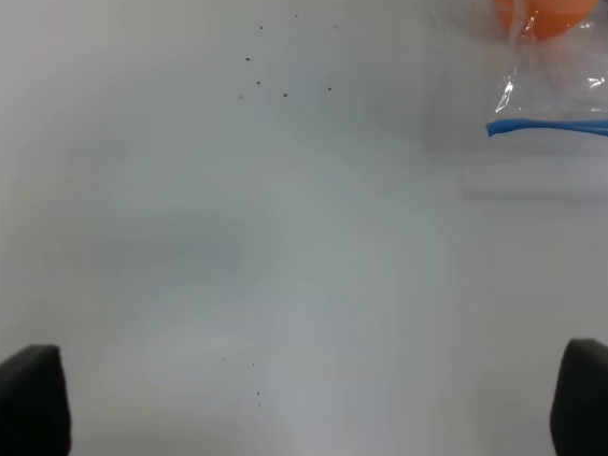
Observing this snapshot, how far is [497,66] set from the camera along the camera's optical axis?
0.504 meters

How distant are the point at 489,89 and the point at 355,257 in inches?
7.23

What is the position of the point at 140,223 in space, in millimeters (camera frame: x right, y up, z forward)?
(-104, 3, 414)

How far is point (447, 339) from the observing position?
366 mm

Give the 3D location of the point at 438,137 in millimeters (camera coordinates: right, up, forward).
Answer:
(94, 64, 460)

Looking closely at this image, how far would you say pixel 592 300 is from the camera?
38.2 centimetres

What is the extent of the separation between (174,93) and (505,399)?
12.17 inches

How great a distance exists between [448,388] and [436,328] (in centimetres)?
3.6

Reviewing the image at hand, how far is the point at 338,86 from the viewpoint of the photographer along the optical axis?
49.0cm

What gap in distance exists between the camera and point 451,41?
1.711ft

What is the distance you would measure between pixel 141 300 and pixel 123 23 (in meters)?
0.261

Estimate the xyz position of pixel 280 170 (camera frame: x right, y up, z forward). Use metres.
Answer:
(-0.016, 0.039, 0.441)

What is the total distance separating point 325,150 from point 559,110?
0.173 metres

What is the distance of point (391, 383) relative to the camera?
0.350 metres

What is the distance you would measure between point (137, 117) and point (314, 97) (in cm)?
13.0

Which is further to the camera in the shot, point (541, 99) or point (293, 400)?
point (541, 99)

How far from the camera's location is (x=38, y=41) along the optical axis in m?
0.515

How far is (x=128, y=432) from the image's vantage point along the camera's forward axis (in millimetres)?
334

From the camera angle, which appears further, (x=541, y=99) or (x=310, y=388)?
(x=541, y=99)

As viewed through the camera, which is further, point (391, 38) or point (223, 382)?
point (391, 38)

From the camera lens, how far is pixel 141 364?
1.170 feet
